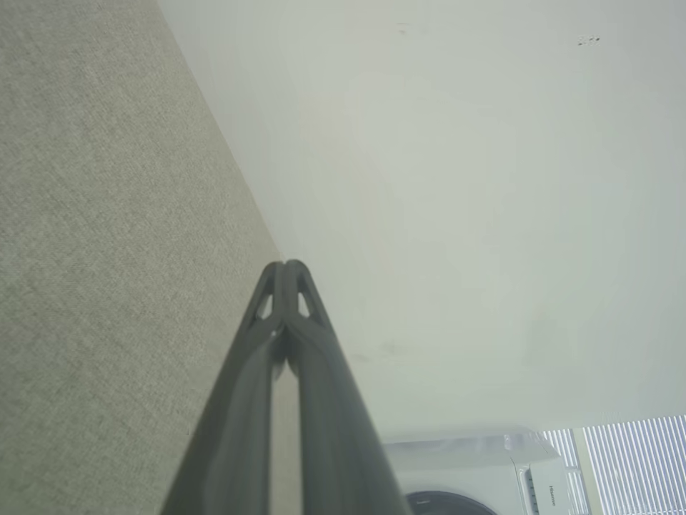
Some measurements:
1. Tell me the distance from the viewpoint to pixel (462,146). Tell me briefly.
Maybe 62.0 centimetres.
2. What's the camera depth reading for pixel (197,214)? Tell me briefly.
Depth: 26.2 centimetres.
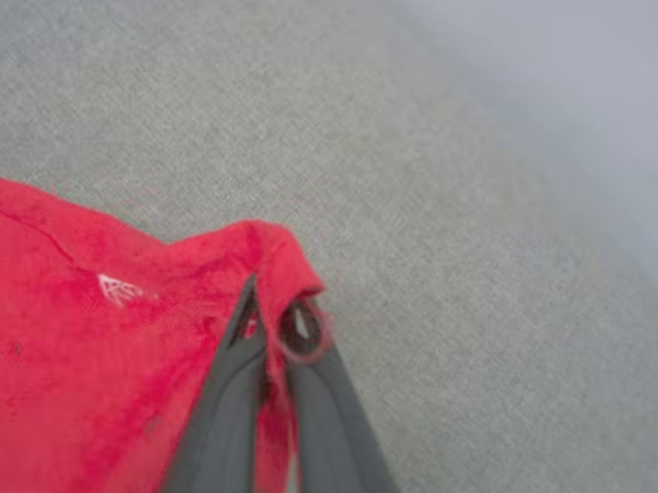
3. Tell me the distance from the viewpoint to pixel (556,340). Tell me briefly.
Maybe 25.8 centimetres.
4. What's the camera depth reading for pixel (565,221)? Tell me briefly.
Depth: 29.3 centimetres.
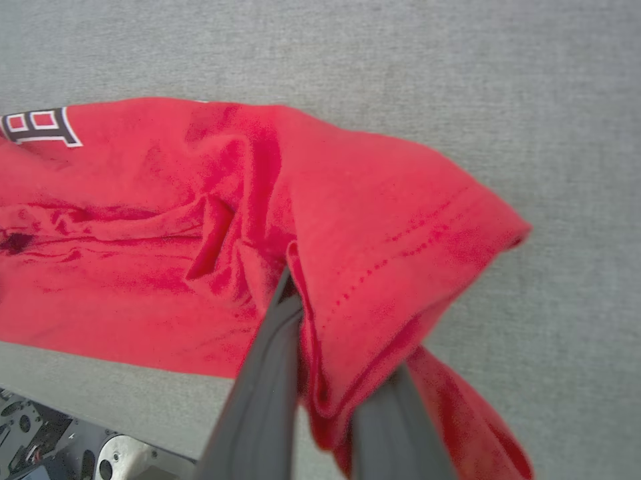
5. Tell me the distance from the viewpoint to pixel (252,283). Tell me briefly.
Maybe 13.4 centimetres.
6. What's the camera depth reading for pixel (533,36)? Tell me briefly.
Depth: 13.3 centimetres.
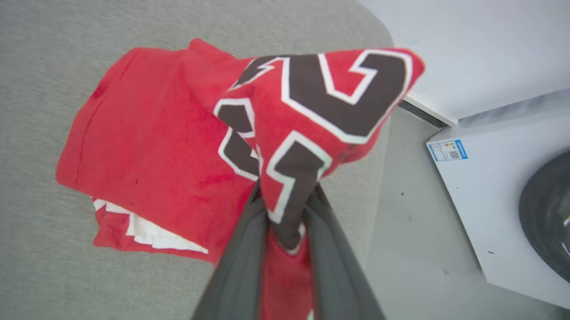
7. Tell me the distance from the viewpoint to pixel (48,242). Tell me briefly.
Maybe 15.7 centimetres.
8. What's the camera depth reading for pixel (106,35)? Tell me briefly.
Depth: 17.8 centimetres.
